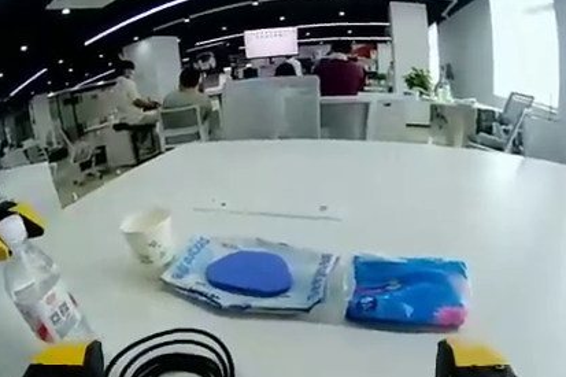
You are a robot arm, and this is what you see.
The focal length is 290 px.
With a dark bar growing down from the image's top, would the blue tissue pack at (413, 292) stay uncovered longer than the paper cup?
a) no
b) yes
b

Wedging a spacer between the blue disc and the paper cup, should it be placed just left or right of the blue disc in the image?
a) right
b) left
b

Would it be wrong to deny that the blue disc is to the right of the paper cup, from the camera's perspective?
a) yes
b) no
a

Sweeping your gaze up the frame from its lower edge, which would you notice first, the blue tissue pack or the paper cup?
a) the blue tissue pack
b) the paper cup
a

